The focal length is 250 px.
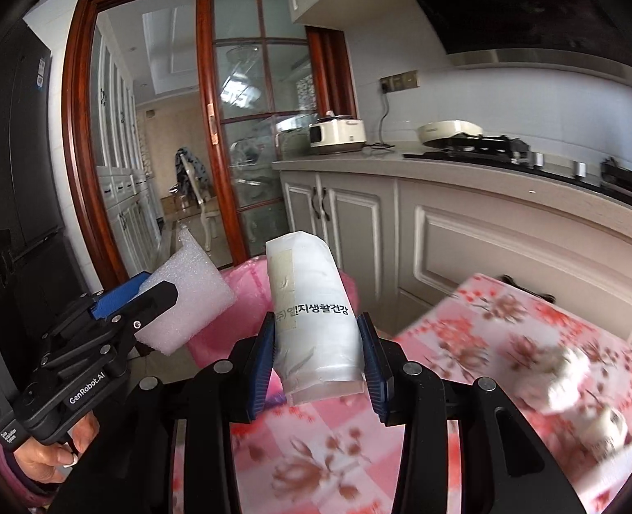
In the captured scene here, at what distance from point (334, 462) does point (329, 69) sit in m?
1.72

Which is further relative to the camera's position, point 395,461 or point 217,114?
point 217,114

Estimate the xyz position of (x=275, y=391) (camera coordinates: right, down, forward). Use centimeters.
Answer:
(-4.7, 15.3, 25.9)

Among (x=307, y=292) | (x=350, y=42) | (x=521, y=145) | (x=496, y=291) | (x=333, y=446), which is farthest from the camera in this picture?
(x=350, y=42)

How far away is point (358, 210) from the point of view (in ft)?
2.52

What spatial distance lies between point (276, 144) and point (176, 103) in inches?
179.38

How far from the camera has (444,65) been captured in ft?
2.46

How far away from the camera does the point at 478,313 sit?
0.33 meters

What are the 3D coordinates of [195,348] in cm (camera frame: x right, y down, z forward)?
(-13.8, 10.5, 25.4)

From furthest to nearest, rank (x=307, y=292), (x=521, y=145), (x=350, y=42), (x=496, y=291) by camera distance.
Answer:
1. (x=350, y=42)
2. (x=521, y=145)
3. (x=496, y=291)
4. (x=307, y=292)

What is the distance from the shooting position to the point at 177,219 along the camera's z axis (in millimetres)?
4142

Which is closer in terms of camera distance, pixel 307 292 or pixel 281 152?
pixel 307 292

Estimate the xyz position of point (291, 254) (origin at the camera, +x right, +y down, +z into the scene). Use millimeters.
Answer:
(-13, -1, 137)

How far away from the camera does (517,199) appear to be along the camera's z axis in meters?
0.33

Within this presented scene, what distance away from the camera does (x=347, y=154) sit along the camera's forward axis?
1.00 meters

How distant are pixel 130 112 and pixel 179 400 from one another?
11.500 ft

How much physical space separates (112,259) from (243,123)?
1000mm

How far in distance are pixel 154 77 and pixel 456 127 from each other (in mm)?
4282

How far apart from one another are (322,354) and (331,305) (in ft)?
0.08

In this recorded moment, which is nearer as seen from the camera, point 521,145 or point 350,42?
point 521,145

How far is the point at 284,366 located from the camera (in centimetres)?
9.6

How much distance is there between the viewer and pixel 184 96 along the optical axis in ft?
12.81

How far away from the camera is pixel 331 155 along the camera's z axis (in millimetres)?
1095
